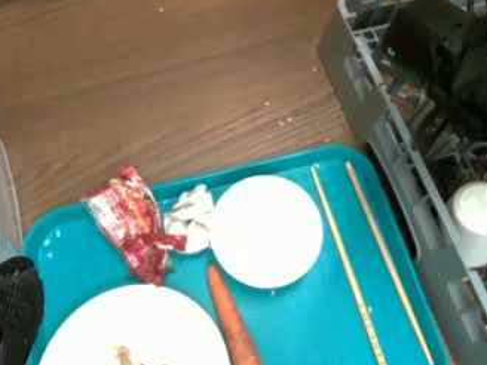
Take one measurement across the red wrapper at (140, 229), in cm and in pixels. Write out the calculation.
Physical size ≈ 11.3 cm
Opposite edges: (106, 183), (167, 265)
Apparent size = sqrt((167 - 106)^2 + (265 - 183)^2) = 102 px
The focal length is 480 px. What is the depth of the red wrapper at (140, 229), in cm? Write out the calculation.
Depth = focal length * physical size / apparent size = 480 * 11.3 / 102 = 53.2 cm
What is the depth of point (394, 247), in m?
0.561
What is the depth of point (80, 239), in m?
0.533
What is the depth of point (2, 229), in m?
0.454
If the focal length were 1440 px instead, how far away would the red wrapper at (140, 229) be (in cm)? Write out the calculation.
Depth = focal length * physical size / apparent size = 1440 * 11.3 / 102 = 159.5 cm
